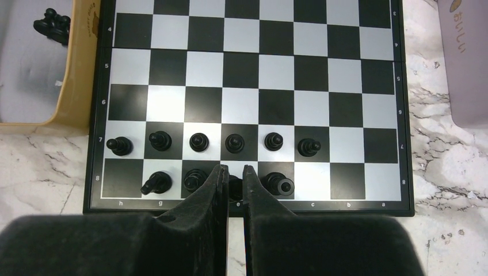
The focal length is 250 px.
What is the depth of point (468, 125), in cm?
23.9
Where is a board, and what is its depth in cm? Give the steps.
Pixel: (368, 103)
Edges: (92, 107), (407, 107)
Apparent span = 407 − 92 = 315 px
Actual span ≈ 27.8 cm
Distance = focal length × actual span / apparent span = 250 × 27.8 / 315 = 22.1 cm
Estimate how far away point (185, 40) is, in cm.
21.9
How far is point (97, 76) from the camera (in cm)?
21.1
